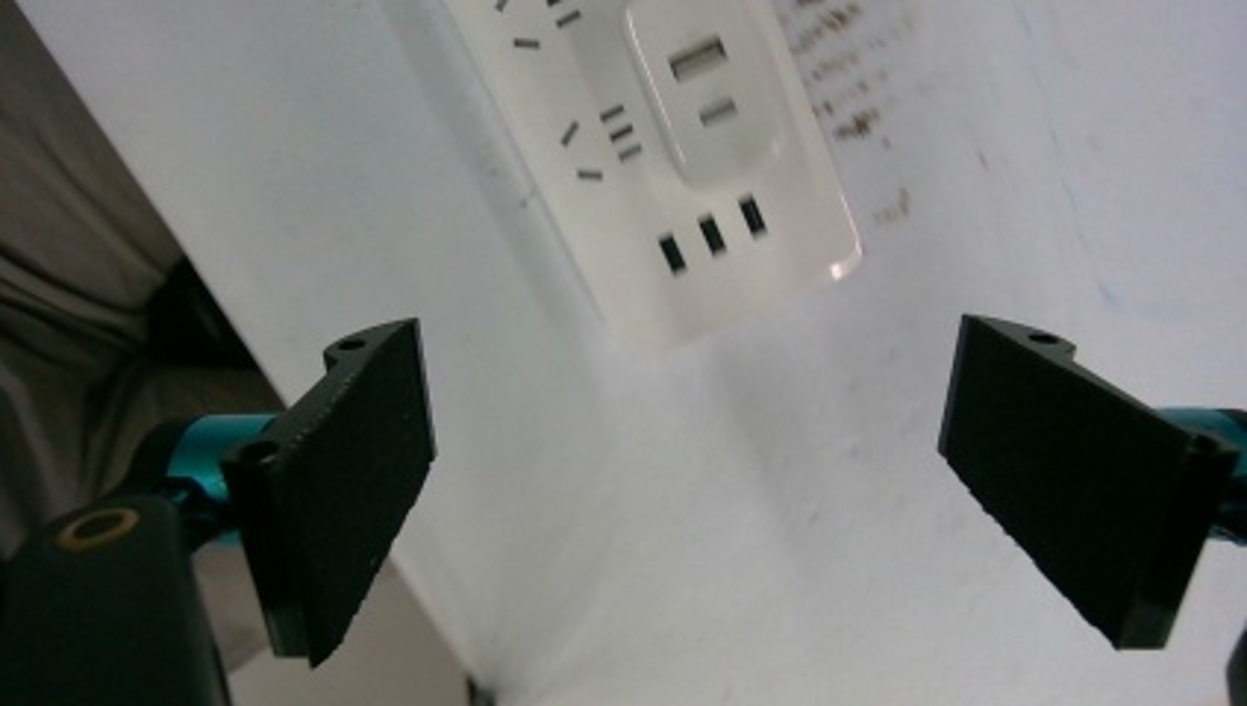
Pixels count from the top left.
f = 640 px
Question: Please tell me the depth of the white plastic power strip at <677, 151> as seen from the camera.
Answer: Maybe 7.8 inches.

